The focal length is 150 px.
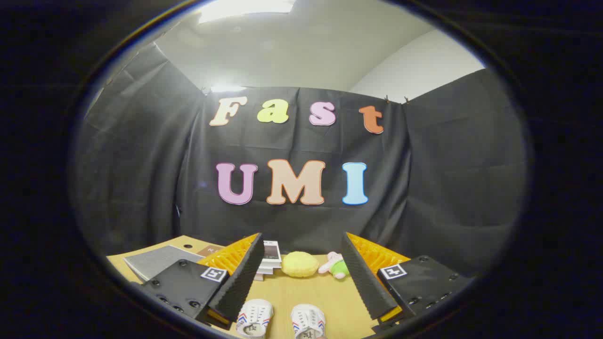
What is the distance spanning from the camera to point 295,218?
3.253 ft

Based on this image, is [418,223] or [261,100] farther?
[261,100]

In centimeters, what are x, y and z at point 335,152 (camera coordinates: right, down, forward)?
(21.1, -18.8, 106.5)

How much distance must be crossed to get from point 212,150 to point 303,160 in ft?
2.420

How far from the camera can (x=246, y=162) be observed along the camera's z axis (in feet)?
3.477

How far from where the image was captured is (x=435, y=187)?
0.748m

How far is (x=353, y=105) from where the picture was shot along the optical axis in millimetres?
1123

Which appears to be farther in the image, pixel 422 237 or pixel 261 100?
pixel 261 100

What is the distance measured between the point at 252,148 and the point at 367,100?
1080mm

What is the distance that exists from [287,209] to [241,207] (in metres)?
0.332

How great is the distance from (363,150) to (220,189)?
1.104 m

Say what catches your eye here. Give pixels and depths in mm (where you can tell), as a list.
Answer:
- flat grey ribbed panel [158, 261]
- bright lamp [245, 9]
- light brown wooden table [311, 291]: 426 mm
- white ceiling [291, 52]

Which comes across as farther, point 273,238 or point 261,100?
point 261,100

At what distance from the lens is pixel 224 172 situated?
1.045 meters

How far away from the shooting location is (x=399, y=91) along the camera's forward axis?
46.08 inches

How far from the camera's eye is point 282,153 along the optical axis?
41.94 inches

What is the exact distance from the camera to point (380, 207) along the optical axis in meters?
0.987

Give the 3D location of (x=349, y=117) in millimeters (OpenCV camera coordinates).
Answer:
(345, -517, 1099)
